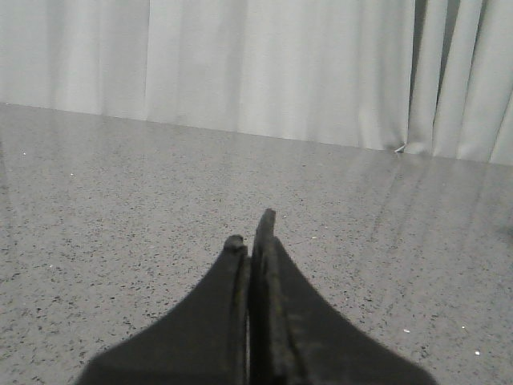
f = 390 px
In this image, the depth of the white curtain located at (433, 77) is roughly 75.1 centimetres.
